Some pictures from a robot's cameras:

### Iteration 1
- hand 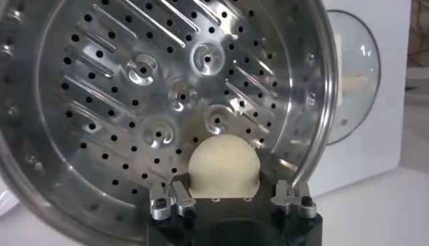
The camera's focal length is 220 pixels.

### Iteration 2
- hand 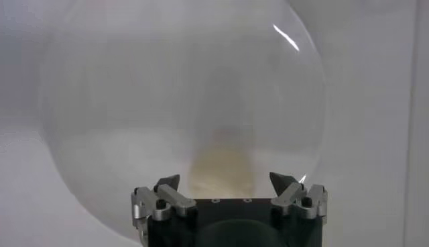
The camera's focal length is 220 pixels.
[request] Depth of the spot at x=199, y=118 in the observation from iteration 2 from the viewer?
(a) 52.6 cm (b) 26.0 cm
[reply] b
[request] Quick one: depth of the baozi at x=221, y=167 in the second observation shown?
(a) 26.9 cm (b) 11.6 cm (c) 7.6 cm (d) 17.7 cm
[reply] a
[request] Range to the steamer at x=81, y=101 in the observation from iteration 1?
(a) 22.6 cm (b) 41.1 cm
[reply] a
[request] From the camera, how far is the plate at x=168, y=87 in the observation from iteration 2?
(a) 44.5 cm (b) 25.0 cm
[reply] b
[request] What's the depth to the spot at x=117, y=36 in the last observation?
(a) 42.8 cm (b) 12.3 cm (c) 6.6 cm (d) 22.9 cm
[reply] d
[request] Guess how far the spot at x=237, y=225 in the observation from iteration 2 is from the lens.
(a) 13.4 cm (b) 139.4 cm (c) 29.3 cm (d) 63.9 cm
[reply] a
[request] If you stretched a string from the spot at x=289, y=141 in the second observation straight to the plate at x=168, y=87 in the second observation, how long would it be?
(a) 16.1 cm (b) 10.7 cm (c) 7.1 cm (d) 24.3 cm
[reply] a
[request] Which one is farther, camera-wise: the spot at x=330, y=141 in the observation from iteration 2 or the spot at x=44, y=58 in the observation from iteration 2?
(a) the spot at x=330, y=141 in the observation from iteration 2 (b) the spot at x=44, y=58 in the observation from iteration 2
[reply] a
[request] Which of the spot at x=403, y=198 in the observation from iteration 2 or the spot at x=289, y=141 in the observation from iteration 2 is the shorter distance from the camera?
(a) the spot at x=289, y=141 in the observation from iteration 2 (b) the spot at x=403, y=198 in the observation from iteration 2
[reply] a
